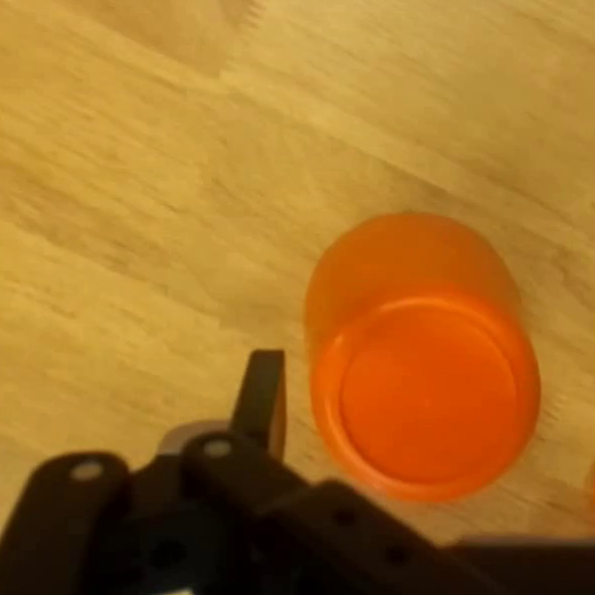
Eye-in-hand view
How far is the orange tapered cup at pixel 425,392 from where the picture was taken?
175 millimeters.

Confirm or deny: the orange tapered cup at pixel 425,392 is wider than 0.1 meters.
No.

